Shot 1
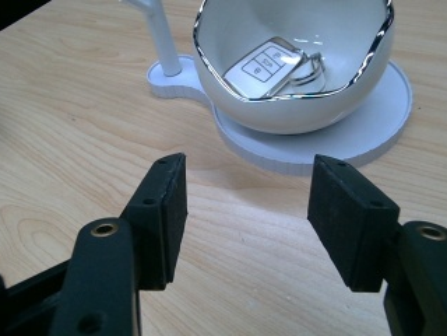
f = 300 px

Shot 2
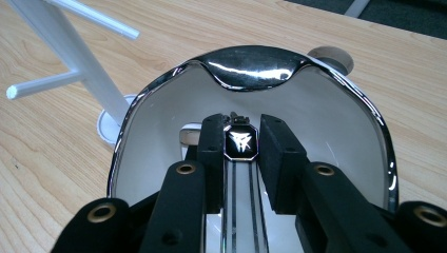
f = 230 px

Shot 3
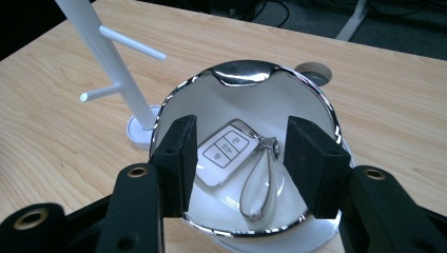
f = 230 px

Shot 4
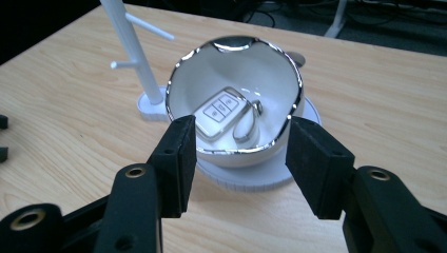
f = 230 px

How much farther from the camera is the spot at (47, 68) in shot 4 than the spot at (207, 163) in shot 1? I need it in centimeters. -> 19.8
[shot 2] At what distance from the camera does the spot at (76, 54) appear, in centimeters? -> 14.9
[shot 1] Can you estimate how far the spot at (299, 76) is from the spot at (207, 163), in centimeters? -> 10.3
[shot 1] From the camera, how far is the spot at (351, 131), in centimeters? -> 23.1
